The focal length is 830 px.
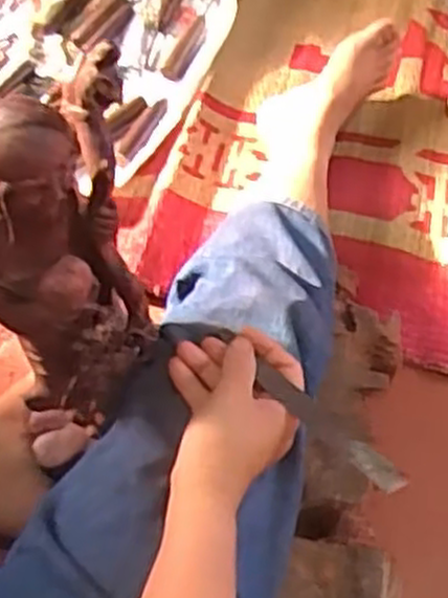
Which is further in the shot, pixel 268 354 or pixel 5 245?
pixel 268 354

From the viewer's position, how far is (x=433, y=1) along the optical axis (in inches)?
44.24

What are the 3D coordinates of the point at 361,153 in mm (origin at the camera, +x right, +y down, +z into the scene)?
(162, -171, 966)

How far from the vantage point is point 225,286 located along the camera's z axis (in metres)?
0.632

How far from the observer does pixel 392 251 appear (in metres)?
0.877

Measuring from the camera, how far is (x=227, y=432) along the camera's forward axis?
519mm

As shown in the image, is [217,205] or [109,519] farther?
[217,205]

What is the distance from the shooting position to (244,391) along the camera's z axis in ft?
1.786

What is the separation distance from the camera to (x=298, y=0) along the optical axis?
1.141 meters

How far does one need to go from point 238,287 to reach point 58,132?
0.227m

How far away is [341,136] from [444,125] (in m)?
0.127

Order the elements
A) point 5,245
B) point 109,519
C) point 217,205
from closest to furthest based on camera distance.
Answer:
point 5,245 < point 109,519 < point 217,205

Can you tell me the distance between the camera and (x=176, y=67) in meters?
1.044

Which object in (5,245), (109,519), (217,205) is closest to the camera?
(5,245)

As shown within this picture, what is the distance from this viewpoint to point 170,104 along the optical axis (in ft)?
3.284

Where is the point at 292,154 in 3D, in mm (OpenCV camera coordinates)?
(80, -168, 959)

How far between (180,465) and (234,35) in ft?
2.315

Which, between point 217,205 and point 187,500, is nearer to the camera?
point 187,500

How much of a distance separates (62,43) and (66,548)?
0.731m

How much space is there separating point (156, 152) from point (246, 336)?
1.408 feet

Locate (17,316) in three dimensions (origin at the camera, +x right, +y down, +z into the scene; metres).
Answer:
(-0.125, 0.010, 0.521)

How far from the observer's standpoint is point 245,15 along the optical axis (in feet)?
3.625

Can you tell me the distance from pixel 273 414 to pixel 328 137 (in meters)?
0.471
